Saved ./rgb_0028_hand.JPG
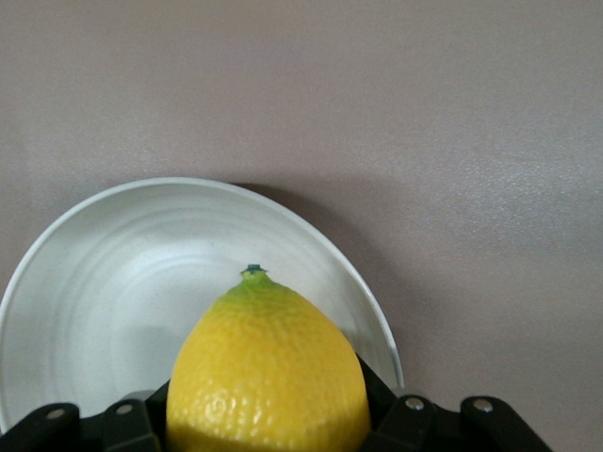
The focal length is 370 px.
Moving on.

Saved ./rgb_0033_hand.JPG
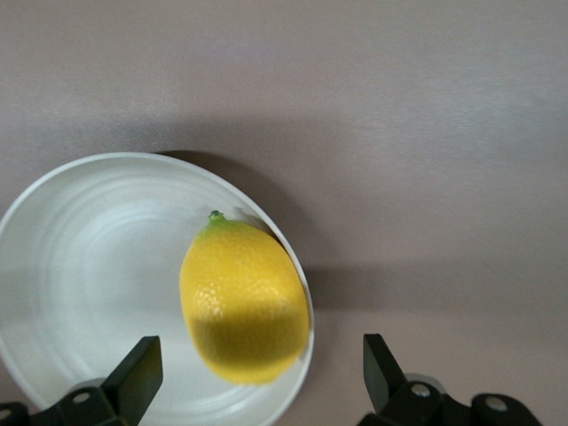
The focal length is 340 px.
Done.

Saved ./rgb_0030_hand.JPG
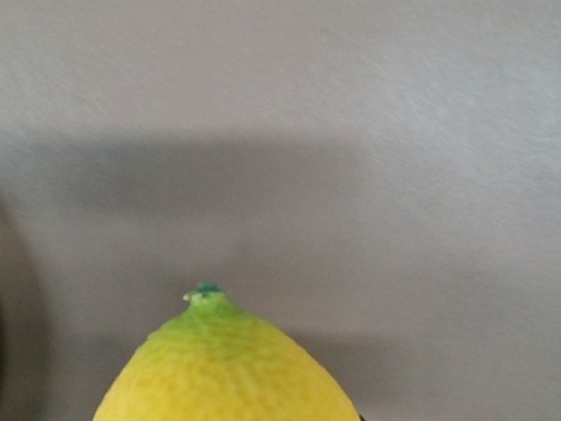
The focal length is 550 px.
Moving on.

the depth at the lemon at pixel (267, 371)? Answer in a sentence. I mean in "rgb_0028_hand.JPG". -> That's 10.4 centimetres.
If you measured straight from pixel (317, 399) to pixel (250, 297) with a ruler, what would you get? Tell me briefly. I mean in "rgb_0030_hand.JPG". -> Looks like 11.0 centimetres.
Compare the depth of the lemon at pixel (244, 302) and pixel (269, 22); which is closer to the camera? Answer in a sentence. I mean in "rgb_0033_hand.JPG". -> It looks like the lemon at pixel (244, 302) is nearer.
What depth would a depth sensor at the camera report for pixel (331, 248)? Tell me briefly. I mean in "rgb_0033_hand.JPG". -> Looks like 20.8 centimetres.
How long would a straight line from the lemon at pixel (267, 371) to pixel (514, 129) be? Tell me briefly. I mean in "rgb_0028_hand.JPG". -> Around 15.0 centimetres.
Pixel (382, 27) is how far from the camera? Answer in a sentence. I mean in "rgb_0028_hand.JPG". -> It's roughly 17.0 centimetres from the lens.
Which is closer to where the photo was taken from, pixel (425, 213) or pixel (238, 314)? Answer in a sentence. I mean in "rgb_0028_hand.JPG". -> Pixel (238, 314) is the nearer one.
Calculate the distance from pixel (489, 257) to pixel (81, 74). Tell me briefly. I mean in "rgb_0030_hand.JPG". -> Around 17.6 centimetres, point to point.
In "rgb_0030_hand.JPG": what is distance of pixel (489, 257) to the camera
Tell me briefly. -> Close to 21.2 centimetres.
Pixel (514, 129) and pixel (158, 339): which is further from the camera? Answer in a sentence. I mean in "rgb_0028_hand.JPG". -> Pixel (158, 339) is deeper.
